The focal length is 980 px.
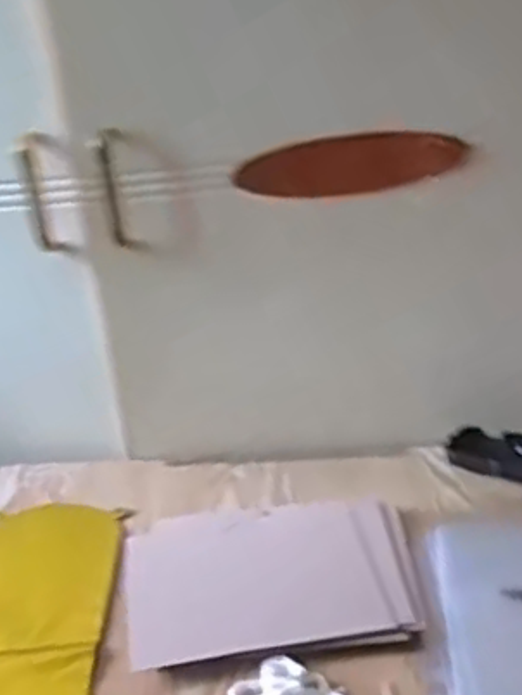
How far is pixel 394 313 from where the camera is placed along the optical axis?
2.959ft

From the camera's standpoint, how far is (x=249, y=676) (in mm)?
672

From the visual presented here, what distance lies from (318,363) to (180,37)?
0.308m

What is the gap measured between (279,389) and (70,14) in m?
0.369

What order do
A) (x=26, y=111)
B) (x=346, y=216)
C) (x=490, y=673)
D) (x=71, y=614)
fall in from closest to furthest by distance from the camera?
(x=490, y=673) < (x=71, y=614) < (x=346, y=216) < (x=26, y=111)

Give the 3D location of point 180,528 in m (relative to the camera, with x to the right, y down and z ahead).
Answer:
(-0.071, 0.161, 0.851)

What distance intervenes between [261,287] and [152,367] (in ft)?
0.423

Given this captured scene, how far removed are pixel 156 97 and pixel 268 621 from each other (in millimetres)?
444

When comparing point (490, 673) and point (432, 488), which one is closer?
point (490, 673)

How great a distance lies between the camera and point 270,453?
0.954 meters

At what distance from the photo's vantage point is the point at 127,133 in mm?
826

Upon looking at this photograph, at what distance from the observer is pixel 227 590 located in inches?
29.83

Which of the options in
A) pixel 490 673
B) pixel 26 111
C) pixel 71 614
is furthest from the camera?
pixel 26 111

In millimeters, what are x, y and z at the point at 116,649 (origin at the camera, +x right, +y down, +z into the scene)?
(-108, 226, 710)

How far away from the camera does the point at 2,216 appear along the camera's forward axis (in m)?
0.958

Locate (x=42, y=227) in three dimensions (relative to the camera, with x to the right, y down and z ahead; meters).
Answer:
(-0.194, -0.104, 0.876)

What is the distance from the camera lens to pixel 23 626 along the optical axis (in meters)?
0.751

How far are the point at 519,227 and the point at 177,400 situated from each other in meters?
0.347

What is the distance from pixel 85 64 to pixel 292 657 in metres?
0.508

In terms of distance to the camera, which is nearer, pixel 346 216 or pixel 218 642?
pixel 218 642

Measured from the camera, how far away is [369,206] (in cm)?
86.2

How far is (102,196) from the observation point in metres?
0.844
